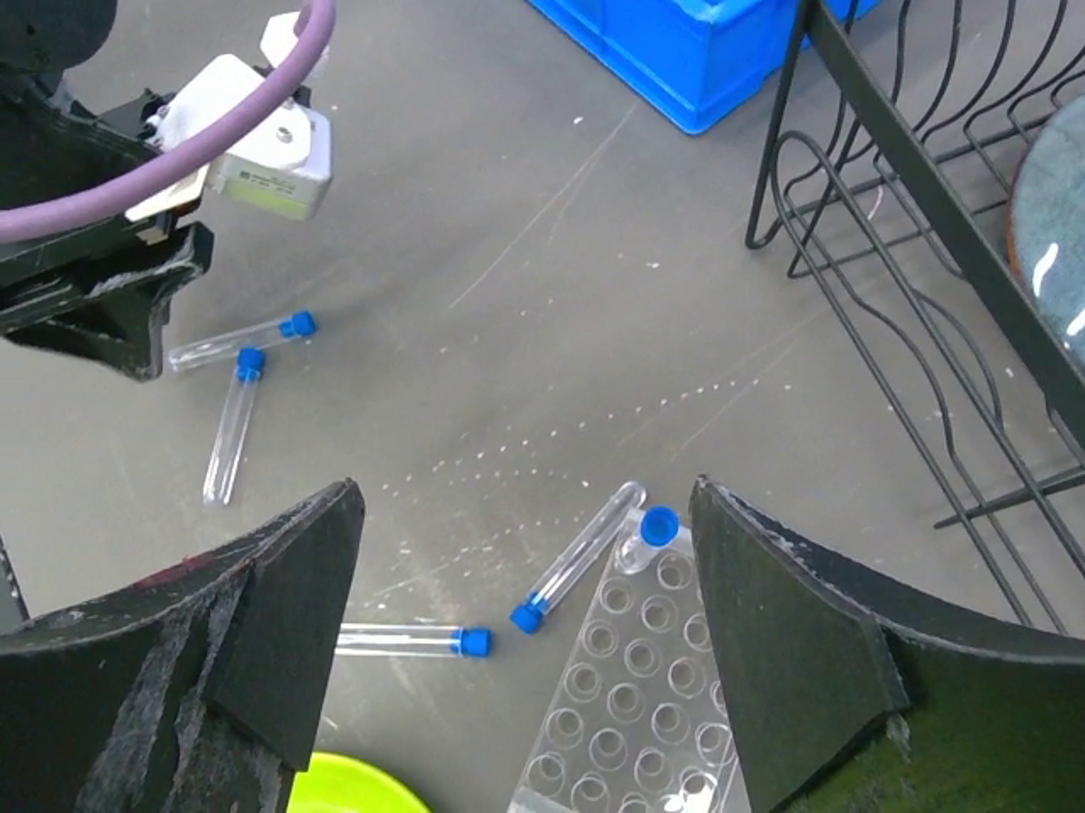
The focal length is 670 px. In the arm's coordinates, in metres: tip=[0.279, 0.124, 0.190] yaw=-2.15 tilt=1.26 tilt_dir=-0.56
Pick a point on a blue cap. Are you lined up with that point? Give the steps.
Blue cap: pixel (299, 326)
Where the gripper would land if lowered vertically: (556, 594)
Error right in the image ≈ -0.140 m
Error up in the image ≈ 0.144 m
Image right, in the arm's axes = (cos(yaw), sin(yaw)) = (cos(-2.15), sin(-2.15)) = (-0.547, -0.837)
Image up, in the arm's axes = (-sin(yaw), cos(yaw)) = (0.837, -0.547)
Move = error right × image right + error up × image up = -0.140 × (-0.547, -0.837) + 0.144 × (0.837, -0.547) = (0.197, 0.038) m
New position = tip + move = (0.279, 0.124) + (0.197, 0.038) = (0.476, 0.162) m
Length of the move = √(0.197² + 0.038²) = 0.201 m
Lined up (within 0.02 m)? 0.201 ≥ 0.02, so no
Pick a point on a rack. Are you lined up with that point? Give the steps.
Rack: pixel (887, 195)
Where the gripper would land if lowered vertically: (556, 594)
Error right in the image ≈ 0.188 m
Error up in the image ≈ 0.215 m
Image right, in the arm's axes = (cos(yaw), sin(yaw)) = (cos(-2.15), sin(-2.15)) = (-0.547, -0.837)
Image up, in the arm's axes = (-sin(yaw), cos(yaw)) = (0.837, -0.547)
Move = error right × image right + error up × image up = 0.188 × (-0.547, -0.837) + 0.215 × (0.837, -0.547) = (0.077, -0.275) m
New position = tip + move = (0.279, 0.124) + (0.077, -0.275) = (0.356, -0.151) m
Length of the move = √(0.077² + (-0.275)²) = 0.286 m
Lined up (within 0.02 m)? 0.286 ≥ 0.02, so no
